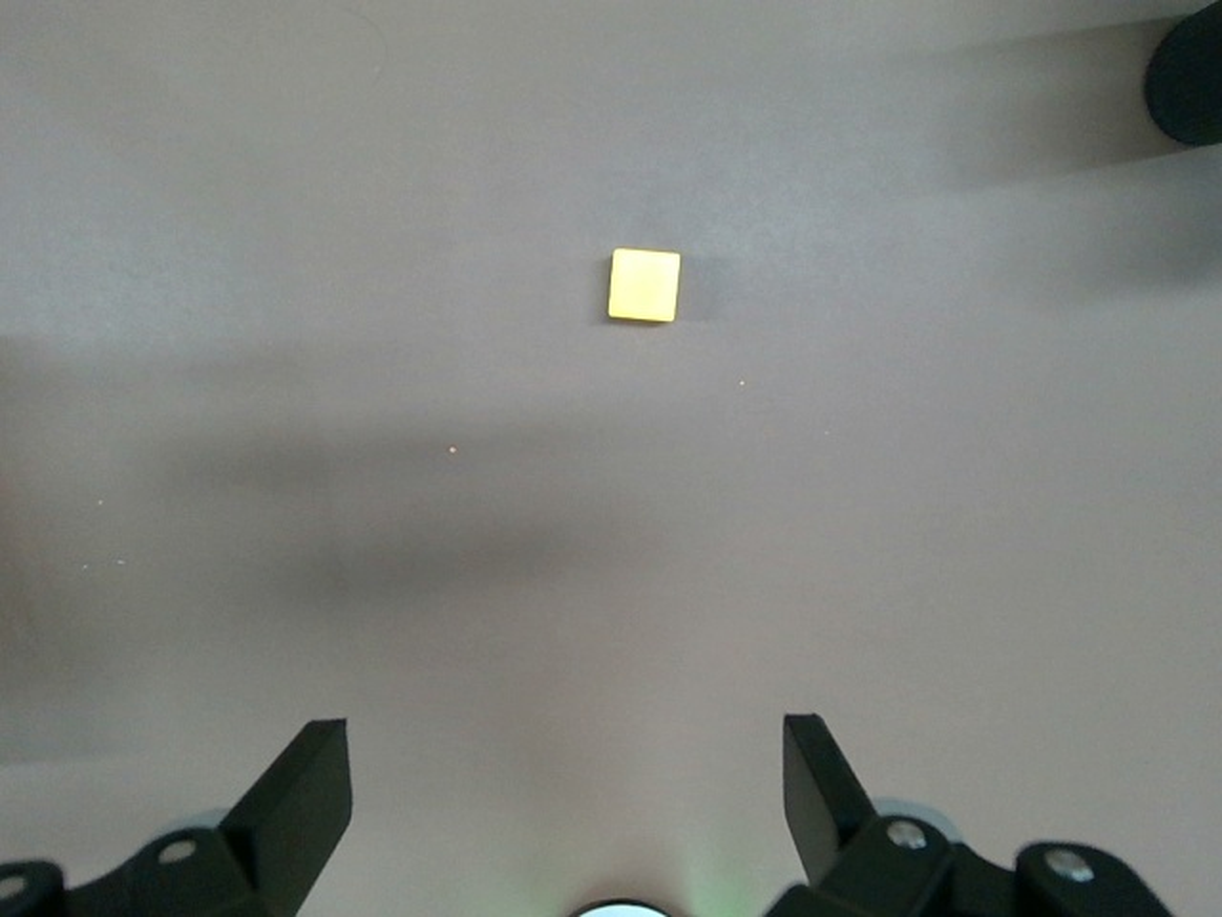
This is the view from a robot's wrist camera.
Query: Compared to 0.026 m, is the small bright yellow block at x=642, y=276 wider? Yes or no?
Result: Yes.
